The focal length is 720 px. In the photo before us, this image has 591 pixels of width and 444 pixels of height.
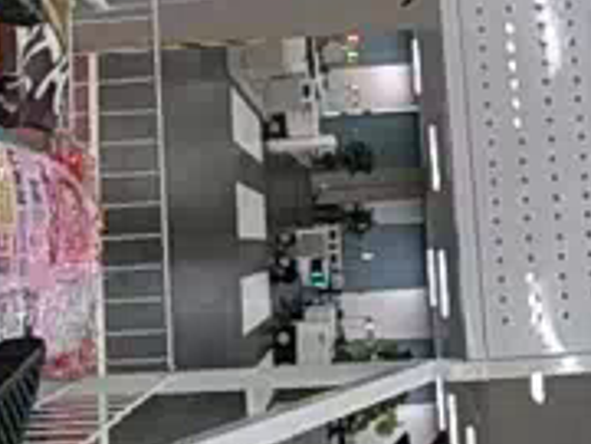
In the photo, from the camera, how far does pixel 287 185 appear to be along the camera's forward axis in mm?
9151

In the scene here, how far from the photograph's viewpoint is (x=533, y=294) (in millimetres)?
597

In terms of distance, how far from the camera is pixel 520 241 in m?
0.597

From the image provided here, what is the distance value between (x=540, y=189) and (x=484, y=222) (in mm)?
56

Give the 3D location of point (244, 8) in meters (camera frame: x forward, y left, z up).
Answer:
(2.640, 0.190, 0.804)

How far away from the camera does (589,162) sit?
23.52 inches

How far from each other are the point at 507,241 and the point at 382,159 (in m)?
8.346

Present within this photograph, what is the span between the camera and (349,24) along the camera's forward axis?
277.2 centimetres

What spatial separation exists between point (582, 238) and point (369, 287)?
8937 millimetres

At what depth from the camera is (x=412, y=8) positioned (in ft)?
8.628

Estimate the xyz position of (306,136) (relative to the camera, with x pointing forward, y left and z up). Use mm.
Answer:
(8386, -139, 1016)

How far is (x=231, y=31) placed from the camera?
285.0 cm

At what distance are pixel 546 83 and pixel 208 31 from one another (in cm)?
241.1

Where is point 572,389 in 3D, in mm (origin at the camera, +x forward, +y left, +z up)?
(5151, -2002, -1202)

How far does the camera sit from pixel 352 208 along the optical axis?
9464 mm

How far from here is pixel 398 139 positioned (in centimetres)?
886.2

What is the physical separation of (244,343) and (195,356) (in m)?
1.542
